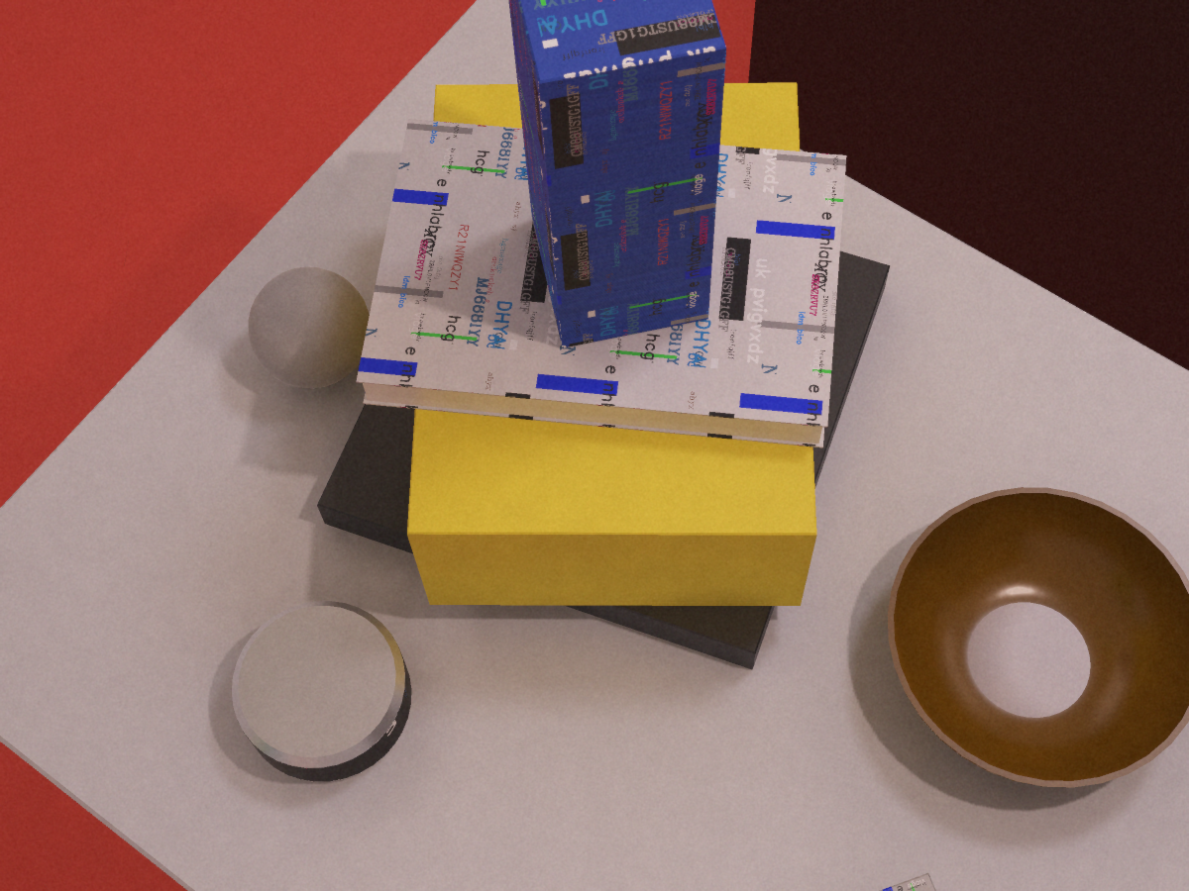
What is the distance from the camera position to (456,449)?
0.809 m

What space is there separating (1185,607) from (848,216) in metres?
0.293

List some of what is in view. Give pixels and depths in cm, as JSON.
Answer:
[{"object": "ball", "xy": [308, 327], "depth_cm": 90.7}, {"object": "box", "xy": [621, 157], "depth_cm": 67.7}]

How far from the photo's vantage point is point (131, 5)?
6.874 feet

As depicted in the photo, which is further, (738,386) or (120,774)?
(120,774)

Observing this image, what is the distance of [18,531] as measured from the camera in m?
0.929

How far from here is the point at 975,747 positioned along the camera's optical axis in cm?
84.4

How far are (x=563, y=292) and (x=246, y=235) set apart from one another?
1263 mm

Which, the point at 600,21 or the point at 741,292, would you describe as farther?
the point at 741,292

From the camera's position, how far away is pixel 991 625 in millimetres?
888

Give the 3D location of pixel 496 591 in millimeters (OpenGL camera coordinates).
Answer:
(-48, -72, -857)

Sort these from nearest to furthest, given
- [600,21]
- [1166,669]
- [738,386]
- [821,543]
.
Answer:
[600,21], [738,386], [1166,669], [821,543]

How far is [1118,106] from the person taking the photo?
4.404ft

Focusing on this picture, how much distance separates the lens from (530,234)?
32.71 inches

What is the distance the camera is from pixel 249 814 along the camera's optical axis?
2.824 ft

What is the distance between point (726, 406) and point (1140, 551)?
9.33 inches

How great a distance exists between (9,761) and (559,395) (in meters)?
1.113

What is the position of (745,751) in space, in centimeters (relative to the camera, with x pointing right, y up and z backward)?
(7.5, -15.2, -86.8)
